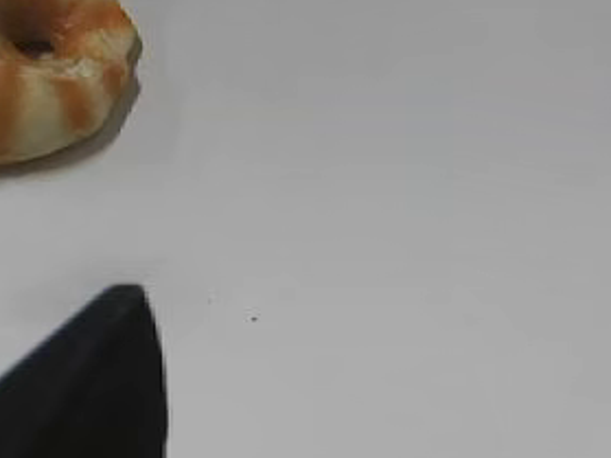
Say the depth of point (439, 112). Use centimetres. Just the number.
43
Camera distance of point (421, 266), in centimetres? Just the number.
40
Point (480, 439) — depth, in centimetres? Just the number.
36
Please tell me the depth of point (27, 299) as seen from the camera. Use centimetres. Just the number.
41
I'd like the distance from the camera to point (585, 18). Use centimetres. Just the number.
45
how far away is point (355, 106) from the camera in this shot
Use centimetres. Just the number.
44
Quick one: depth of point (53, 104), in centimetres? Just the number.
42
